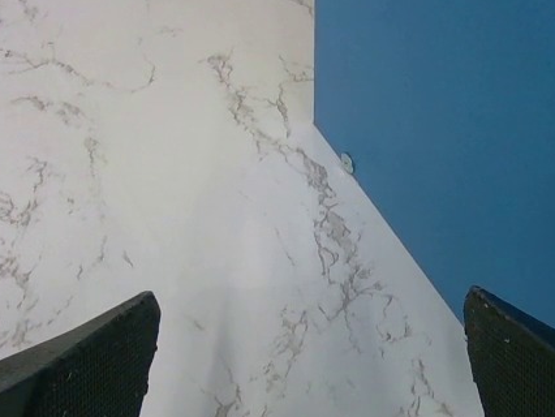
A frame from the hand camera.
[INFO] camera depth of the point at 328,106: 24.5 cm.
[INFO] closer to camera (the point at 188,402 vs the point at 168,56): The point at 188,402.
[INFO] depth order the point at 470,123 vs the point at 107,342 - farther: The point at 470,123.
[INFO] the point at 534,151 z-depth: 12.8 cm.
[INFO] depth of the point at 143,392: 13.8 cm.
